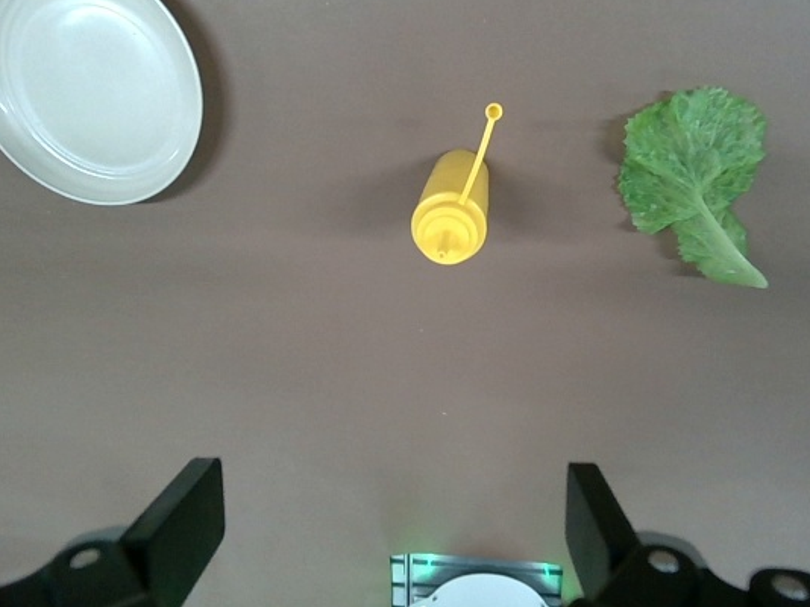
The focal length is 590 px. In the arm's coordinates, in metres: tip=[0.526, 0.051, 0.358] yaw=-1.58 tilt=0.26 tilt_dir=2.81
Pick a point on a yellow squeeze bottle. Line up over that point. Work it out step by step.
Yellow squeeze bottle: at (451, 207)
Spot straight below the gripper: (446, 241)
Offset right in the picture ≈ 0.003 m
Offset up in the picture ≈ 0.020 m
Picture right, in the arm's axes = (cos(yaw), sin(yaw)) = (cos(-1.58), sin(-1.58)) = (-0.009, -1.000)
Picture up, in the arm's axes = (-sin(yaw), cos(yaw)) = (1.000, -0.009)
Move = offset right × picture right + offset up × picture up = 0.003 × (-0.009, -1.000) + 0.020 × (1.000, -0.009) = (0.020, -0.003) m
Target = tip + move = (0.526, 0.051) + (0.020, -0.003) = (0.546, 0.048) m
Distance to move = √(0.020² + (-0.003)²) = 0.02022 m
Already lined up (within 0.02 m)? 0.02022 ≥ 0.02, so no
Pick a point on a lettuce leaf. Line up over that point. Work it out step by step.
Lettuce leaf: at (693, 176)
Spot straight below the gripper: (446, 241)
Offset right in the picture ≈ 0.187 m
Offset up in the picture ≈ 0.014 m
Picture right, in the arm's axes = (cos(yaw), sin(yaw)) = (cos(-1.58), sin(-1.58)) = (-0.009, -1.000)
Picture up, in the arm's axes = (-sin(yaw), cos(yaw)) = (1.000, -0.009)
Move = offset right × picture right + offset up × picture up = 0.187 × (-0.009, -1.000) + 0.014 × (1.000, -0.009) = (0.012, -0.187) m
Target = tip + move = (0.526, 0.051) + (0.012, -0.187) = (0.538, -0.136) m
Distance to move = √(0.012² + (-0.187)²) = 0.187 m
Already lined up (within 0.02 m)? 0.187 ≥ 0.02, so no
